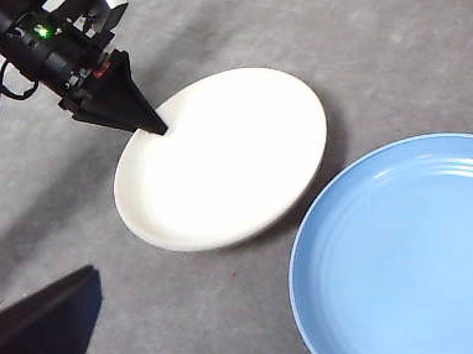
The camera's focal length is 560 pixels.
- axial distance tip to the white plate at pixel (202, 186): 13.5 inches
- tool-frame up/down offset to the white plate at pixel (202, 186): down: 5.4 inches
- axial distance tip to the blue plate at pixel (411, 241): 9.4 inches
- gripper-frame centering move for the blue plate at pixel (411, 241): right: 3.0 inches / down: 5.2 inches
